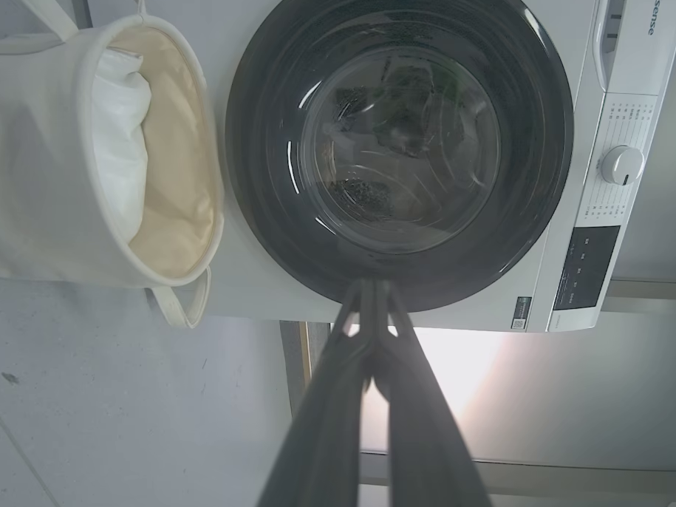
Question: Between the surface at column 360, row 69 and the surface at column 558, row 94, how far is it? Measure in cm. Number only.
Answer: 27.1

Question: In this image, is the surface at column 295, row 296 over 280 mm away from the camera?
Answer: yes

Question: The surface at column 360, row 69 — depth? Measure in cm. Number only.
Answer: 51.8

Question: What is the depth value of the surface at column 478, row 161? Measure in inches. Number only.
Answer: 20.9

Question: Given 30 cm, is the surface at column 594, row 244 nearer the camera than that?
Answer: no

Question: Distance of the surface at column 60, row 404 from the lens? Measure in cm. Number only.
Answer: 60.7

